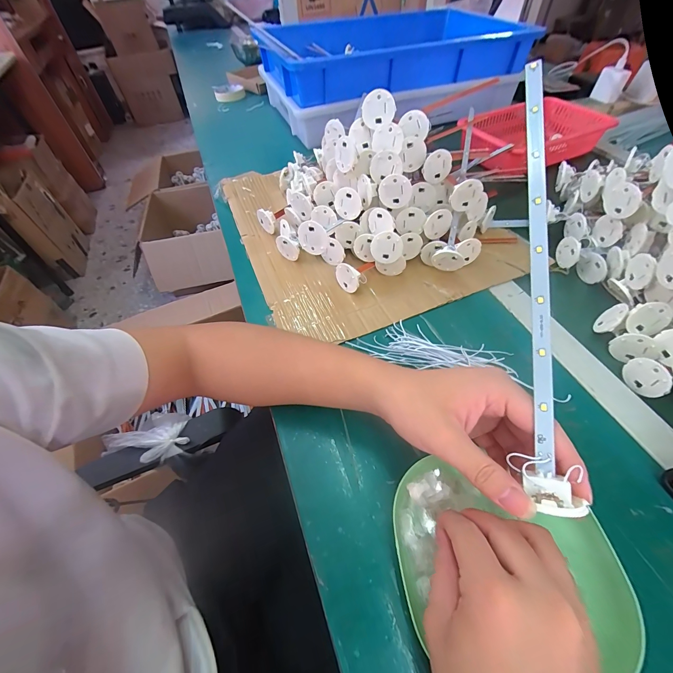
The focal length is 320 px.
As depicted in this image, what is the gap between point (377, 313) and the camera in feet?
1.273

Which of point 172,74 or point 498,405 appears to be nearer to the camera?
point 498,405

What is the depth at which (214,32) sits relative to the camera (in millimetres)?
1332

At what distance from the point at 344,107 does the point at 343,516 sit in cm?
67.8

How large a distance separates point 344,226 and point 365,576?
367 millimetres

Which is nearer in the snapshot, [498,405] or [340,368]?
[498,405]

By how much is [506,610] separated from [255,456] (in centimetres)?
41.2

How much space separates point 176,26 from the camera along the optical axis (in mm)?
1378

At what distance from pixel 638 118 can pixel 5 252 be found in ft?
6.076

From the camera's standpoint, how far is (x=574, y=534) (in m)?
0.237

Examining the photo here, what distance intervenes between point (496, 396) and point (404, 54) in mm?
678

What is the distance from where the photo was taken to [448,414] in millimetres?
208

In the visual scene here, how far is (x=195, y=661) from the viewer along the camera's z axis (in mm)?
303

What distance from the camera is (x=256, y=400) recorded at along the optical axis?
1.007 feet

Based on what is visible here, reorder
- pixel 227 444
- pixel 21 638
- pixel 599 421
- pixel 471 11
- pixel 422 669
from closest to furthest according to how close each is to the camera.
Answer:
1. pixel 21 638
2. pixel 422 669
3. pixel 599 421
4. pixel 227 444
5. pixel 471 11

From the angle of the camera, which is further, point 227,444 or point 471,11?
point 471,11

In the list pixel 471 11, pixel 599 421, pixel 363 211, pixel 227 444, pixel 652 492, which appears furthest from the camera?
pixel 471 11

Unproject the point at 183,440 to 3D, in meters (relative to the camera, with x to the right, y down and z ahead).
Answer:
(-0.224, 0.151, 0.461)

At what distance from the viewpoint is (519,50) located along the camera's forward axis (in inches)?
25.52

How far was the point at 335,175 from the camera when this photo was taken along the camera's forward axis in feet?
1.375

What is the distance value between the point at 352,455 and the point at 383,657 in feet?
0.438

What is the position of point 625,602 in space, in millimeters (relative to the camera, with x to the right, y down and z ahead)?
(184, 170, 202)

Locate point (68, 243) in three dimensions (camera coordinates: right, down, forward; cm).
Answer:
(-116.3, -40.2, 136.8)
